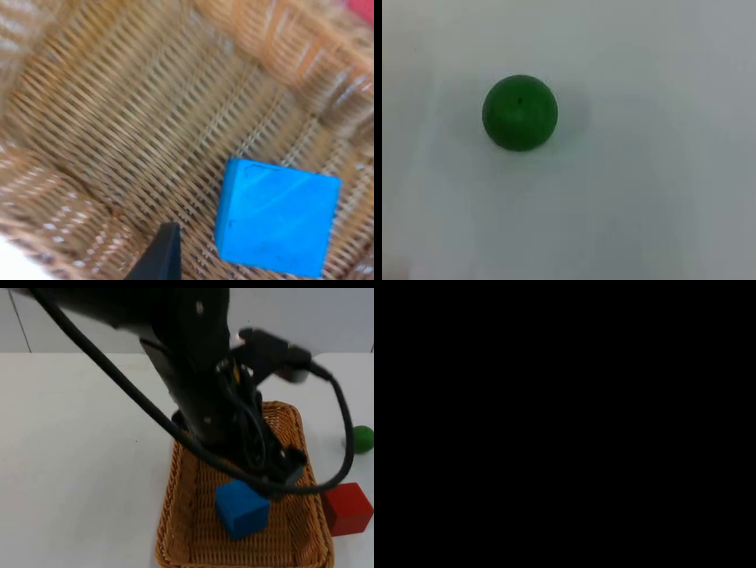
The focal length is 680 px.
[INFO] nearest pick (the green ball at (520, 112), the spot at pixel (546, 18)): green ball at (520, 112)
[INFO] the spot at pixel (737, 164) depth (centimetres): 41.5
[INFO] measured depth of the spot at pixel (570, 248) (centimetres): 39.0
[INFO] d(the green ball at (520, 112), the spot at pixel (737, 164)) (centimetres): 13.5
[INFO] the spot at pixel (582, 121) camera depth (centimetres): 42.4
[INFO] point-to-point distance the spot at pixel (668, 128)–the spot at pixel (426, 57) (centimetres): 15.9
